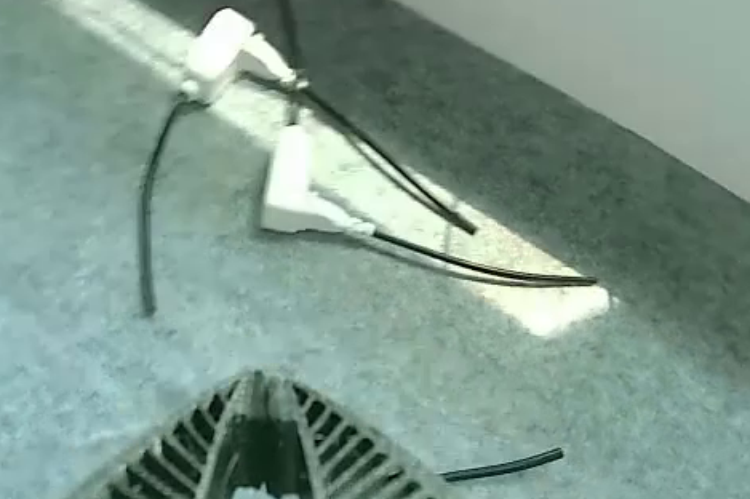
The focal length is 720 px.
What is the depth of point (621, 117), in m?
0.43
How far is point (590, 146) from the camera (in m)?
0.43
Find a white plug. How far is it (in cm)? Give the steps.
Position in the image: (229, 48)
Edge pixels: (197, 100), (265, 40)
Span in pixels = √((265 - 197)² + (100 - 40)²) = 91 px
True span ≈ 5.2 cm
Depth = focal length × true span / span in pixels = 720 × 5.2 / 91 = 41.1 cm
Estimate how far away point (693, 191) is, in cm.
42.6
